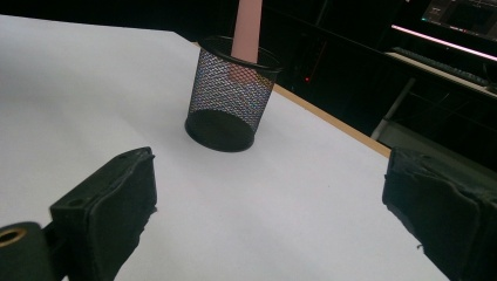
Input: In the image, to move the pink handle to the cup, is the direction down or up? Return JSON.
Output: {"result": "down"}
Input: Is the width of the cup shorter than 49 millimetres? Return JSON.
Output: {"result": false}
